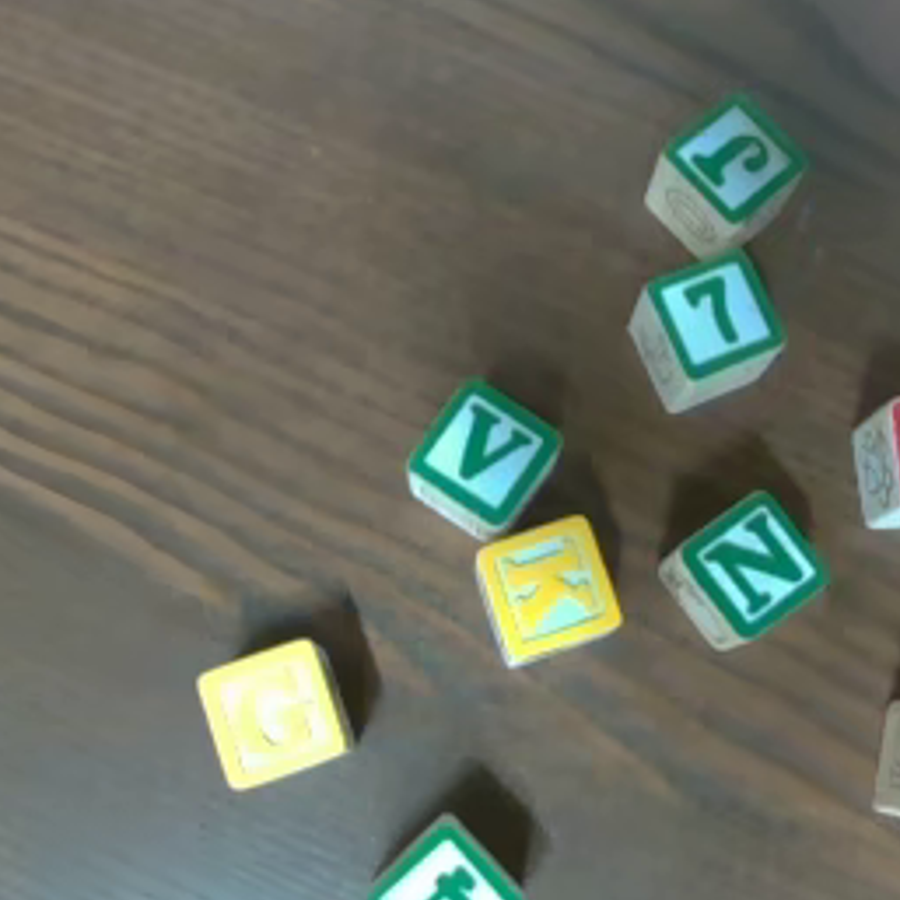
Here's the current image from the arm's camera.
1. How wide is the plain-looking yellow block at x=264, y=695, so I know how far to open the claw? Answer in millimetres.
About 32 mm across.
